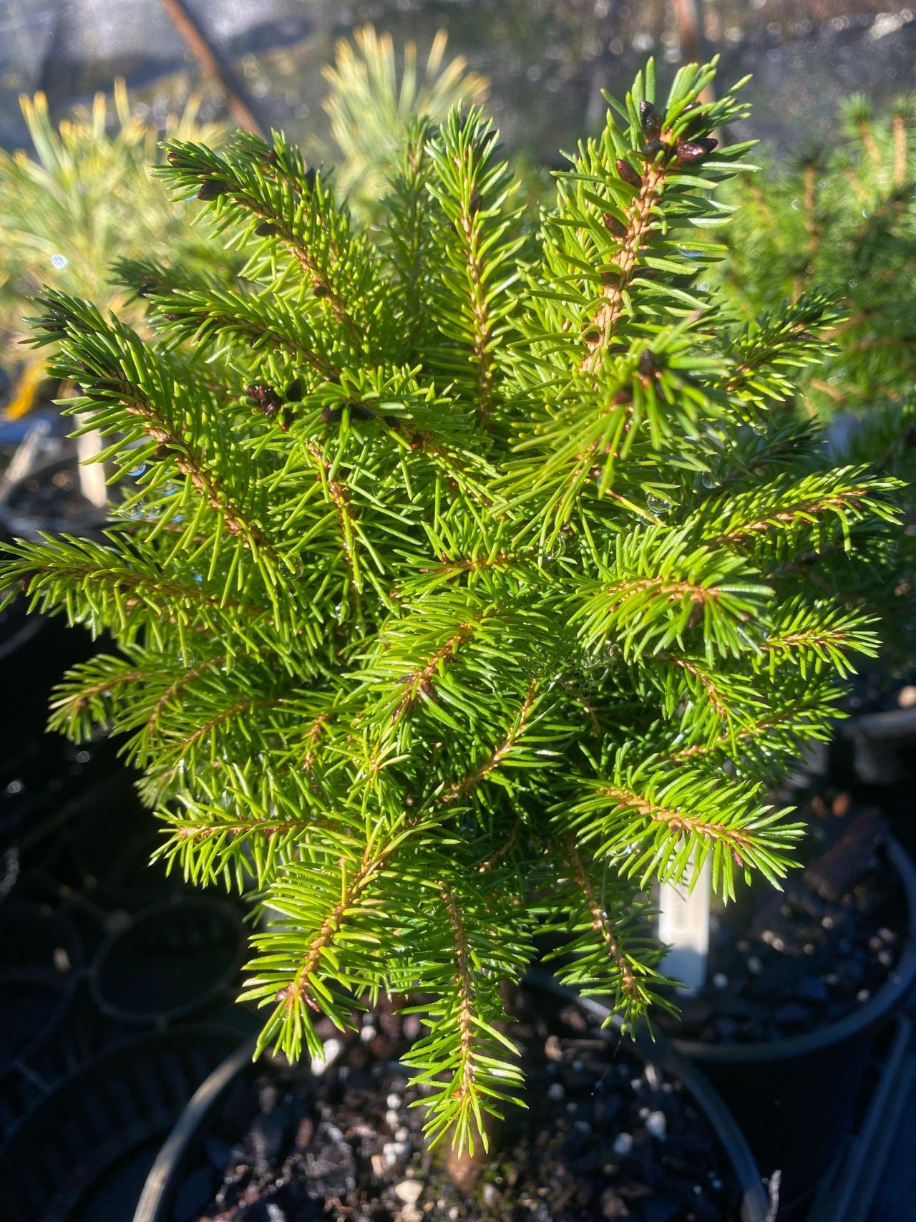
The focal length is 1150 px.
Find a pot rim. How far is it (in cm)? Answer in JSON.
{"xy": [200, 993], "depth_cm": 65.4}
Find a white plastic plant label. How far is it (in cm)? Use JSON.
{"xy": [685, 929], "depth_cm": 51.3}
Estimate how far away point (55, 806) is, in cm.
72.7
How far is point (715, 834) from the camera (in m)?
0.333
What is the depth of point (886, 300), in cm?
53.4
